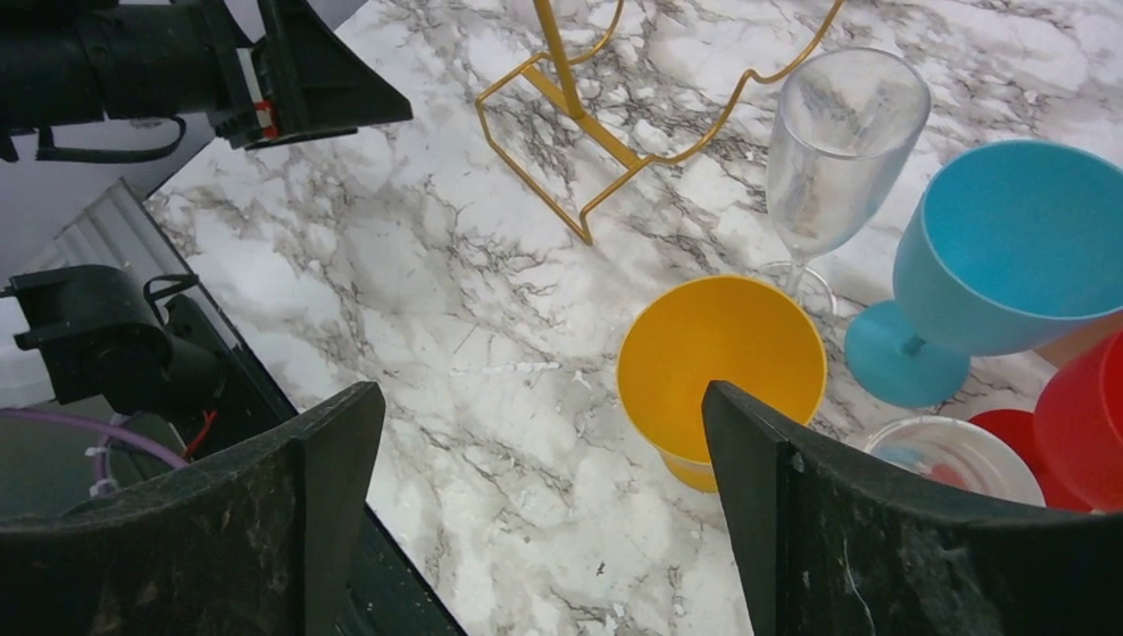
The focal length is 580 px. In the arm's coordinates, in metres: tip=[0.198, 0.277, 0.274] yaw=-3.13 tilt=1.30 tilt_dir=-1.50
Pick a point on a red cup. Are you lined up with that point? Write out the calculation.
Red cup: pixel (1078, 416)
Where the gripper would land if lowered vertically: (641, 506)
Offset right in the image: about 0.183 m
Offset up in the image: about 0.013 m
Image right, in the arm's axes = (cos(yaw), sin(yaw)) = (cos(-3.13), sin(-3.13)) = (-1.000, -0.012)
Image up, in the arm's axes = (-sin(yaw), cos(yaw)) = (0.012, -1.000)
Move = offset right * image right + offset up * image up = 0.183 * (-1.000, -0.012) + 0.013 * (0.012, -1.000) = (-0.183, -0.015) m
New position = tip + move = (0.198, 0.277) + (-0.183, -0.015) = (0.015, 0.262) m
Length of the move = sqrt((-0.183)^2 + (-0.015)^2) = 0.184 m
Lined up (within 0.02 m)? 0.184 >= 0.02, so no
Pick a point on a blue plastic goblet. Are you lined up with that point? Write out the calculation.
Blue plastic goblet: pixel (1008, 265)
Where the gripper would land if lowered vertically: (641, 506)
Offset right in the image: about 0.198 m
Offset up in the image: about 0.097 m
Image right, in the arm's axes = (cos(yaw), sin(yaw)) = (cos(-3.13), sin(-3.13)) = (-1.000, -0.012)
Image up, in the arm's axes = (-sin(yaw), cos(yaw)) = (0.012, -1.000)
Move = offset right * image right + offset up * image up = 0.198 * (-1.000, -0.012) + 0.097 * (0.012, -1.000) = (-0.197, -0.099) m
New position = tip + move = (0.198, 0.277) + (-0.197, -0.099) = (0.001, 0.178) m
Length of the move = sqrt((-0.197)^2 + (-0.099)^2) = 0.220 m
Lined up (within 0.02 m)? 0.220 >= 0.02, so no
